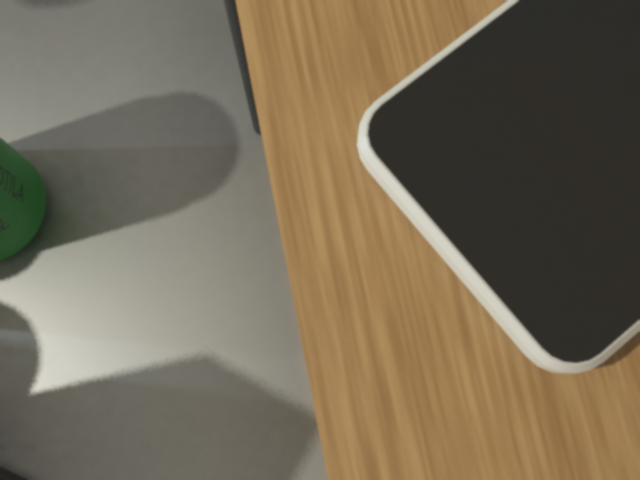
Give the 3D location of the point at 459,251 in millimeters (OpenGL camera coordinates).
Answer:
(30, -2, -155)

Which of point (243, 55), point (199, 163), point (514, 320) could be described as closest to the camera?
point (514, 320)

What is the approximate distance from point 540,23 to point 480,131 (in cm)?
3.0

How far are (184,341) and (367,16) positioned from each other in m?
0.282

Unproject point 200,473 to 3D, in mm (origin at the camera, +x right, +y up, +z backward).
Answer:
(-66, -130, -403)

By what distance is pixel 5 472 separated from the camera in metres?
0.395

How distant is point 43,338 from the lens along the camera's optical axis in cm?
41.8

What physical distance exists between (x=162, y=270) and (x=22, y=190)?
0.291 ft

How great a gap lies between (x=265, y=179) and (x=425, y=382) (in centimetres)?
29.6

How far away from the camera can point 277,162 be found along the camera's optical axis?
16.8 centimetres

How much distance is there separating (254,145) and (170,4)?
0.110 metres

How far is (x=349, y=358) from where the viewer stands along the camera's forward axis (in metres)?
0.158

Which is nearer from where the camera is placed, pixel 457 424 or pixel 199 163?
pixel 457 424

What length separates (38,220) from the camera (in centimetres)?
42.2

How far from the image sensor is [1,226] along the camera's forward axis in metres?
0.388

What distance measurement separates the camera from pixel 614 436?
0.508ft

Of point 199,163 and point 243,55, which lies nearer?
point 243,55

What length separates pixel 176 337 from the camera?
0.419 m

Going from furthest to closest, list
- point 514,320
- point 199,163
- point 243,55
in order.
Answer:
point 199,163 > point 243,55 > point 514,320

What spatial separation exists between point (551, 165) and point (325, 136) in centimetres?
5.1

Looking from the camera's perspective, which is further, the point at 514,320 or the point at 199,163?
the point at 199,163

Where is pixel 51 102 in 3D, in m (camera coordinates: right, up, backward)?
(-0.167, 0.085, -0.450)

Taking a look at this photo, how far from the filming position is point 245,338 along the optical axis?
419 mm
